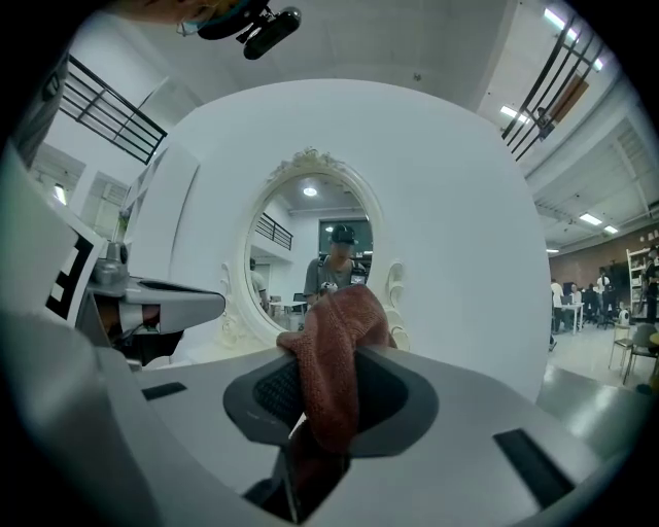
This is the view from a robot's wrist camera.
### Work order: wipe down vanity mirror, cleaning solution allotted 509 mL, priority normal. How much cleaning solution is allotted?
The work order allots 509 mL of cleaning solution.

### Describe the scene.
A fisheye view shows a gripper holding a reddish-brown cloth in front of an ornate white-framed mirror. A person wearing a cap is reflected in the mirror. Off to the right is a large, bright indoor space with people, chairs and ceiling lights.

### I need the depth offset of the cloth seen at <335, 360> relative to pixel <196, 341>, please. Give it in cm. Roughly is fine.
roughly -46 cm

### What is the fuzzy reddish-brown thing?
It is a cloth, probably a small towel.

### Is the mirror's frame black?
No, it's white.

